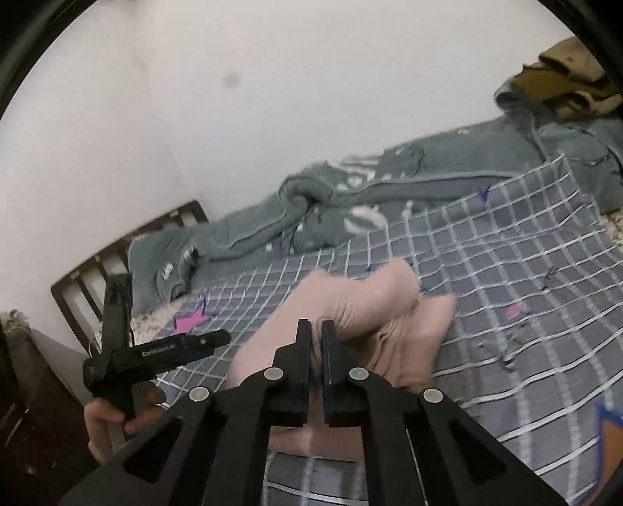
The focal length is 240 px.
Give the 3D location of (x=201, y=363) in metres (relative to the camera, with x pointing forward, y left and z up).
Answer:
(0.346, 0.193, -0.165)

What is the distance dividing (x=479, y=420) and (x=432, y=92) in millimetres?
880

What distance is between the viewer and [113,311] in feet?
0.553

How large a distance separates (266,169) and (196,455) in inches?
42.86

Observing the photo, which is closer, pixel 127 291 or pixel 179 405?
pixel 179 405

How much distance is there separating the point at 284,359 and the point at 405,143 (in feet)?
2.491

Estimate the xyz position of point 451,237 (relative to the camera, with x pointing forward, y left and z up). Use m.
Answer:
(0.384, -0.244, 0.050)

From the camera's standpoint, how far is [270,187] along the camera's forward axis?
1039mm

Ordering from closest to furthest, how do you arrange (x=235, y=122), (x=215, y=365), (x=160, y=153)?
1. (x=215, y=365)
2. (x=235, y=122)
3. (x=160, y=153)

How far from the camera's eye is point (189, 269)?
0.731 metres

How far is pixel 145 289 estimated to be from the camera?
775 millimetres

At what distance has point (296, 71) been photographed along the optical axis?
72.1 cm

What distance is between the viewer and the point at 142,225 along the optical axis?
95.2 cm

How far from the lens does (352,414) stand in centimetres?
6.6

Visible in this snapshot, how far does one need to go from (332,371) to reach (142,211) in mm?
1291

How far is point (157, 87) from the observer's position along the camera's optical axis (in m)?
0.905

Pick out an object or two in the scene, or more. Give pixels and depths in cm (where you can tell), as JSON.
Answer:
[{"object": "pink garment", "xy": [362, 308]}, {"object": "dark slatted headboard", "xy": [117, 257], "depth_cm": 84.3}]

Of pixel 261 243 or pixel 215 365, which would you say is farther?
pixel 261 243
